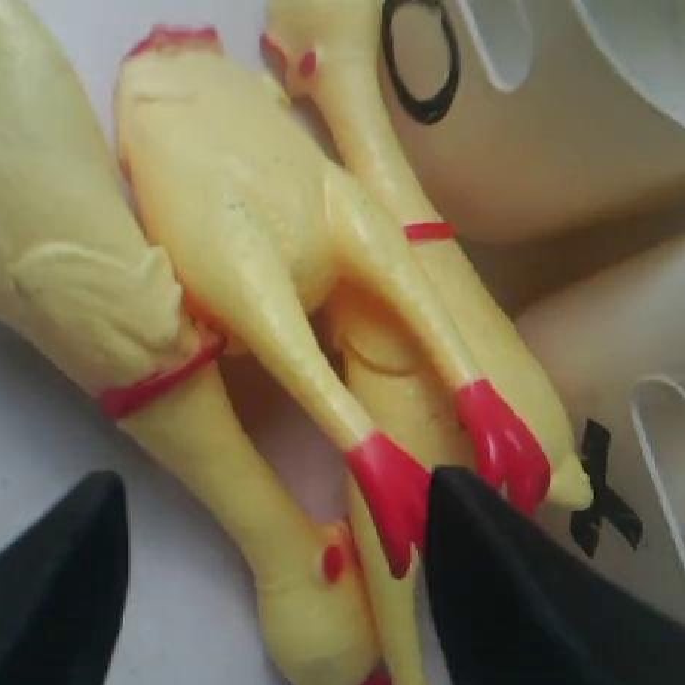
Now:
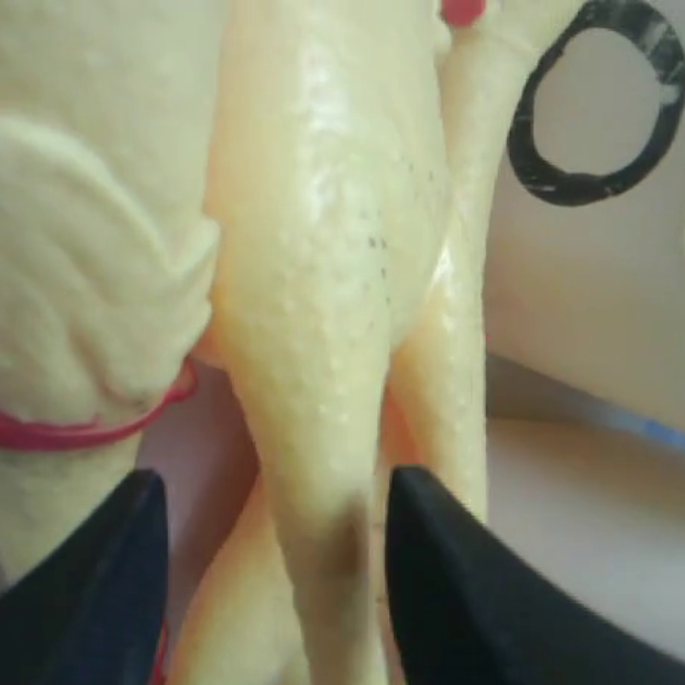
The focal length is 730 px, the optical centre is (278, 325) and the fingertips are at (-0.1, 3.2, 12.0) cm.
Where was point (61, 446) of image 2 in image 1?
[155, 393]
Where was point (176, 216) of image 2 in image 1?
[127, 250]
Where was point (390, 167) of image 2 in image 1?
[235, 168]
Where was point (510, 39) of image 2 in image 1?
[345, 56]
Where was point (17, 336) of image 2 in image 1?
[95, 341]
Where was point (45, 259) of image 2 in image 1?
[78, 296]
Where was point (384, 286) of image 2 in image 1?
[251, 222]
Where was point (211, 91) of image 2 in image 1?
[112, 191]
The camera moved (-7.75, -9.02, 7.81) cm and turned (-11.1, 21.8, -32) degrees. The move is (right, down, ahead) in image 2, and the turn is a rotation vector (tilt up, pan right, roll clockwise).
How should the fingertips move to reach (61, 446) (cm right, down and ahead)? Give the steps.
In image 1: (155, 393)
Lens distortion: small
Without the rotation = (155, 393) rotated by (11.1, -21.8, 32) degrees = (-134, 82)
Disparity in y = 82 - 446 = -364 px
Pixels from centre = 82 - 325 = -243 px
Depth = (focal length * move down - pixels from centre * move ahead) / disparity = (730 * (-9.02) - (-243) * 7.81) / (-364) = (-6584.6 - (-1897.83)) / (-364) = -4686.77 / (-364) = 12.9 cm
Right of the camera = (x - centre x) * depth / focal length = (61 - 278) * 12.9 / 730 = -3.8 cm
Down from the camera = (y - centre y) * depth / focal length = (446 - 325) * 12.9 / 730 = 2.1 cm
From the fingertips = (right, down, depth) - fingertips = (-3.8, 2.1, 12.9) - (-0.1, 3.2, 12.0) = (-3.7, -1.1, 0.9) cm
Between the fingers? maybe
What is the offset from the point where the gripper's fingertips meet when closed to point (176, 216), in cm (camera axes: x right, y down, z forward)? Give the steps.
In image 1: (127, 250)
Lens distortion: small
Without the rotation = (127, 250) rotated by (11.1, -21.8, 32) degrees = (-80, -88)
Disparity in y = -88 - 216 = -304 px
Pixels from centre = -88 - 325 = -413 px
Depth = (focal length * move down - pixels from centre * move ahead) / disparity = (730 * (-9.02) - (-413) * 7.81) / (-304) = (-6584.6 - (-3225.53)) / (-304) = -3359.07 / (-304) = 11.0 cm
Right of the camera = (x - centre x) * depth / focal length = (176 - 278) * 11.0 / 730 = -1.5 cm
Down from the camera = (y - centre y) * depth / focal length = (216 - 325) * 11.0 / 730 = -1.6 cm
From the fingertips = (right, down, depth) - fingertips = (-1.5, -1.6, 11.0) - (-0.1, 3.2, 12.0) = (-1.4, -4.8, -1.0) cm
Between the fingers? no
